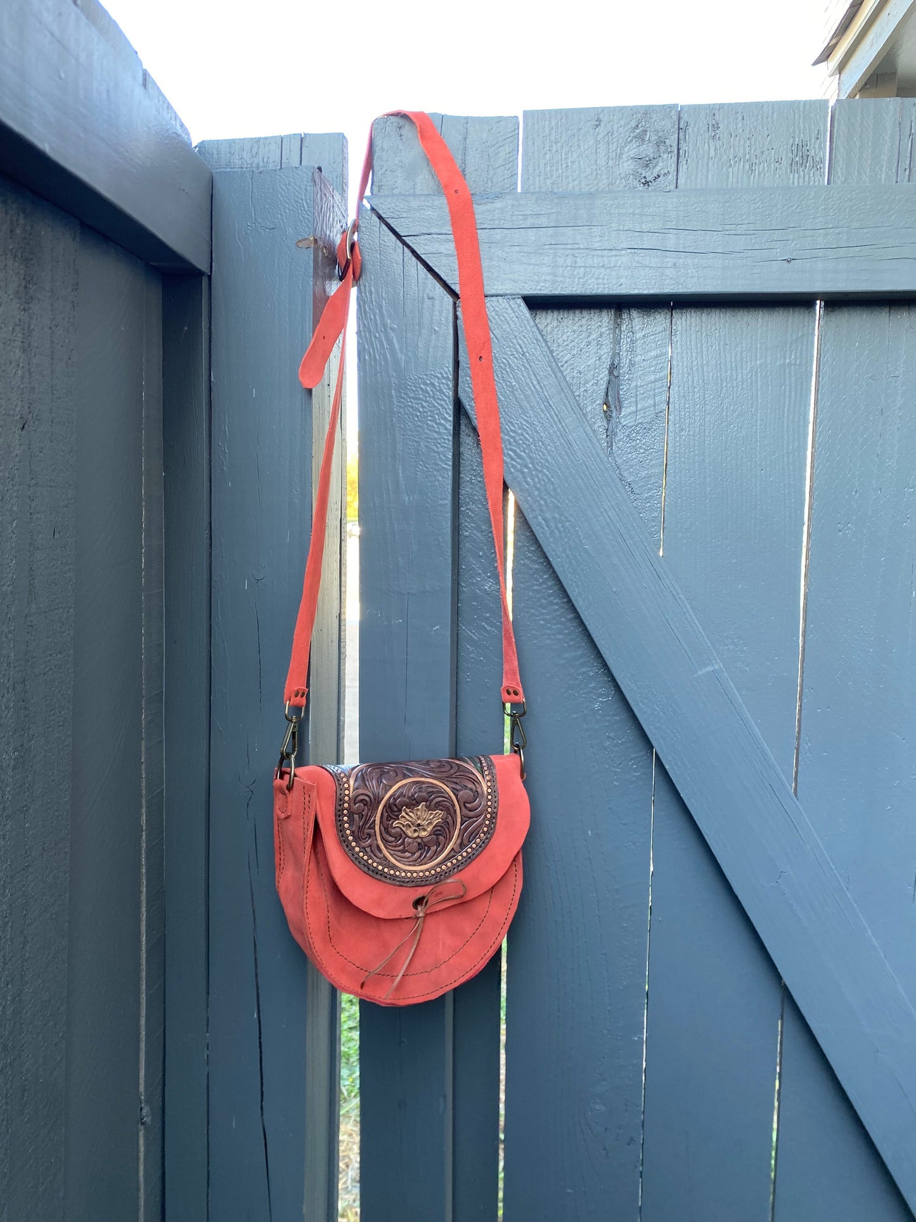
Question: What's the 3D distance the leather crossbody bag at (414,820) to the leather drawstring tie at (416,931)?
Answer: 0.096 m

Question: What's the 3D distance the brass swivel clip at (290,744) to the gray painted fence board at (253,694)?
Answer: 0.069 m

Question: What's the 3D distance the round leather medallion at (416,817) to the surface at (664,460)?
Answer: 0.407 m

